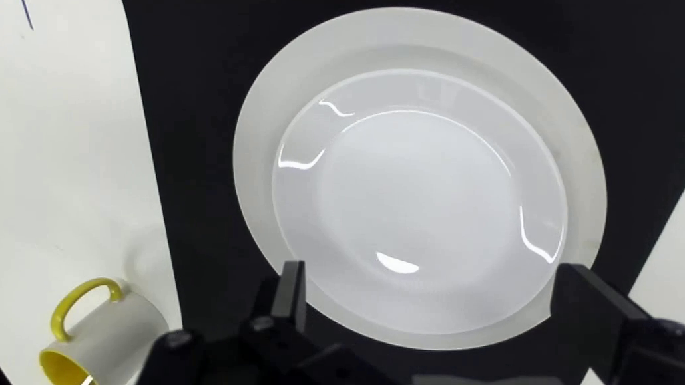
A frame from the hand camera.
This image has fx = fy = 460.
<question>What's the smaller white plate at 420,199's width? (in cm)</question>
<answer>19.0 centimeters</answer>
<question>What's the z-distance of the larger white plate at 390,38 from the camera? (in cm)</question>
<answer>24.7 centimeters</answer>
<question>The larger white plate at 390,38 is how far from the smaller white plate at 420,199? (in cm)</question>
<answer>10.4 centimeters</answer>
